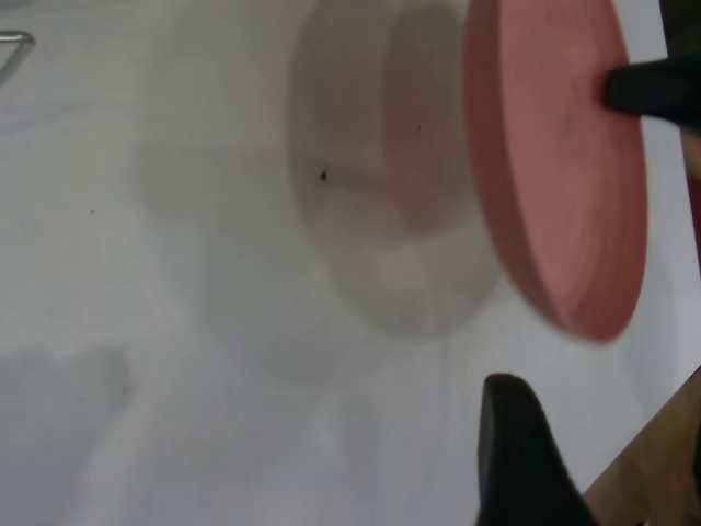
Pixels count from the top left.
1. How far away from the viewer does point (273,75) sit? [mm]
178 millimetres
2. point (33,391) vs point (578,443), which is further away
Point (578,443)
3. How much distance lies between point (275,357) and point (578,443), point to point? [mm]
193 millimetres
